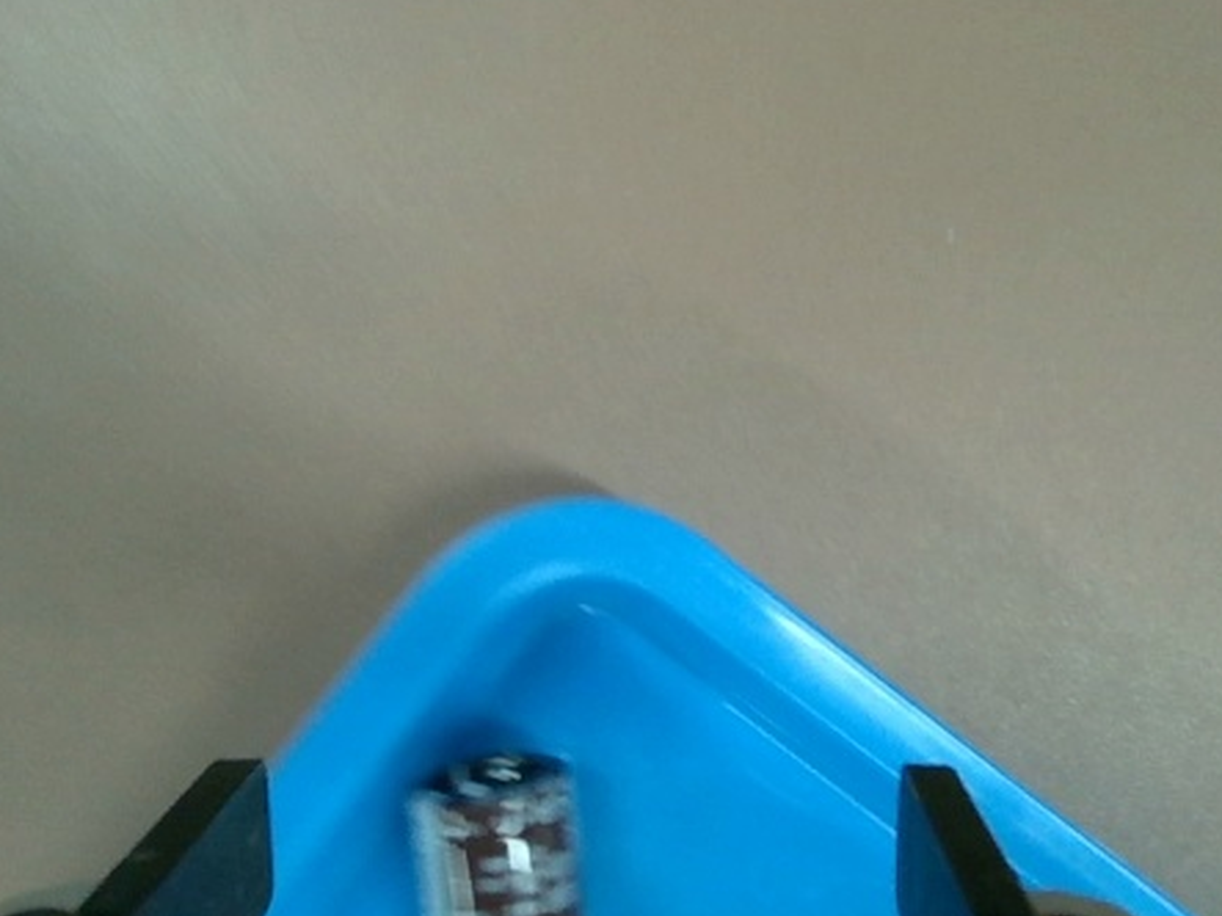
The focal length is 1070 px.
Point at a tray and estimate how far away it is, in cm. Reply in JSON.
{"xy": [671, 655], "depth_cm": 22.0}
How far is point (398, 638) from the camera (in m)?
0.187
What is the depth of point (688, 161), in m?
0.227
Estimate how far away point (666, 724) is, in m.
0.221
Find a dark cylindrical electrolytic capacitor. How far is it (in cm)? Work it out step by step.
Pixel: (506, 903)
Edges: (423, 912), (579, 893)
Span in pixels = sqrt((579 - 423)^2 + (912 - 893)^2) = 157 px
Actual span ≈ 2.9 cm
Depth = focal length * actual span / span in pixels = 1070 * 2.9 / 157 = 19.8 cm
